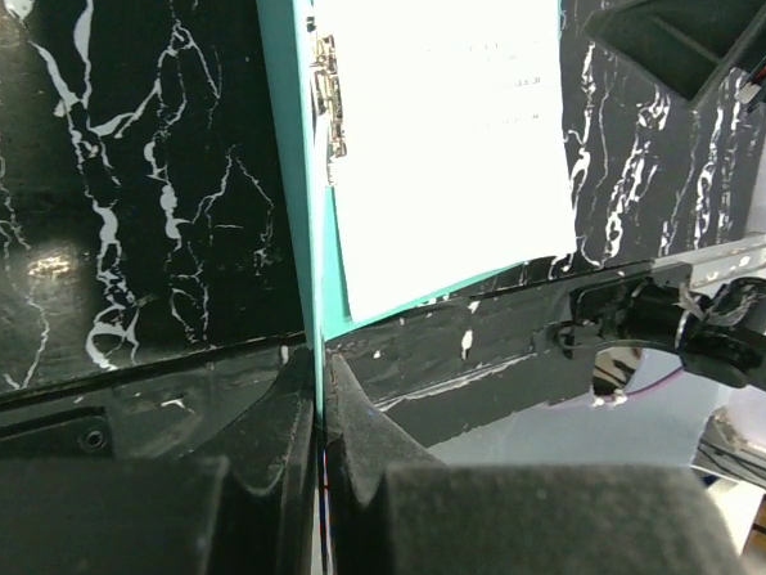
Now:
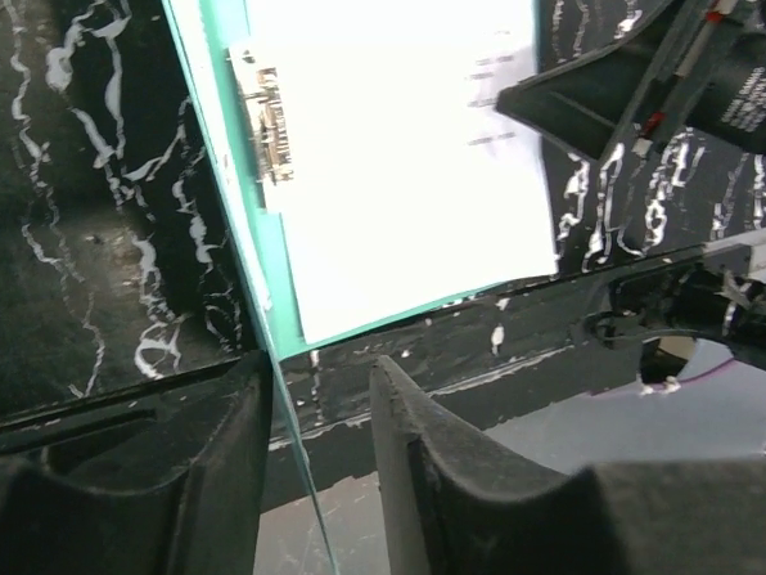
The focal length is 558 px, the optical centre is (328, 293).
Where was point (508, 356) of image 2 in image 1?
[475, 362]
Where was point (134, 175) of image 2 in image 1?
[100, 130]
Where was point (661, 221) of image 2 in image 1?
[618, 234]
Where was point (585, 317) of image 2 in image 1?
[548, 325]
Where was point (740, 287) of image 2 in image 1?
[693, 299]
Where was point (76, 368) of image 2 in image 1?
[13, 354]
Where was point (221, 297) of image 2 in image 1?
[190, 280]
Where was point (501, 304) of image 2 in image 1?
[472, 307]
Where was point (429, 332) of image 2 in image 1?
[402, 332]
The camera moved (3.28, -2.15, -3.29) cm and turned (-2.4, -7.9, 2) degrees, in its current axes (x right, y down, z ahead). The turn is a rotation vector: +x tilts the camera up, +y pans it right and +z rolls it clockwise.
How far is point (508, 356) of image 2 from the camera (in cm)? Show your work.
In image 1: (475, 362)
Lens distortion: small
With the camera's turn undone = (475, 362) rotated by (2.4, 7.9, -2) degrees = (562, 334)
Shift in x = 562 - 508 = 54 px
Pixels from centre = 562 - 328 = 234 px
Depth = (focal length * move right - pixels from centre * move ahead) / shift = (558 * 3.28 - 234 * (-3.29)) / 54 = (1830.24 - (-769.86)) / 54 = 2600.1 / 54 = 48.1 cm
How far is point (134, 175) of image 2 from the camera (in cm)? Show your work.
In image 1: (100, 130)
Lens distortion: small
With the camera's turn undone = (100, 130) rotated by (2.4, 7.9, -2) degrees = (178, 119)
Shift in y = 119 - 175 = -56 px
Pixels from centre = 119 - 293 = -174 px
Depth = (focal length * move down - pixels from centre * move ahead) / shift = (558 * (-2.15) - (-174) * (-3.29)) / (-56) = (-1199.7 - 572.46) / (-56) = -1772.16 / (-56) = 31.6 cm
